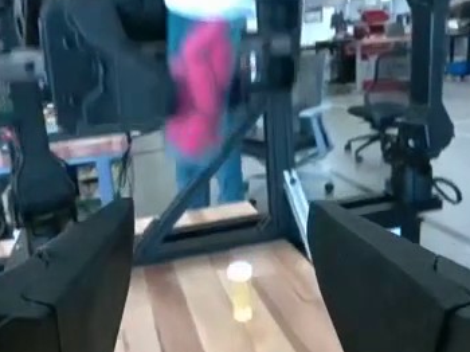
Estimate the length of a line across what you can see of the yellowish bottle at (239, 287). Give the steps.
True size ≈ 7.1 cm
Edge pixels: (239, 261), (239, 321)
Size in pixels = 321 - 261 = 60 px
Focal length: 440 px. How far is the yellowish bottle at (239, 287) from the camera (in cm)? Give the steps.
Distance = focal length * true size / size in pixels = 440 * 7.1 / 60 = 52.1 cm
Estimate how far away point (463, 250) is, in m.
2.253
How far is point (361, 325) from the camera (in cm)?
8.1
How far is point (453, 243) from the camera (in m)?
2.341
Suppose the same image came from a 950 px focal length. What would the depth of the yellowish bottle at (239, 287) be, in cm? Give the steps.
Distance = focal length * true size / size in pixels = 950 * 7.1 / 60 = 112.4 cm
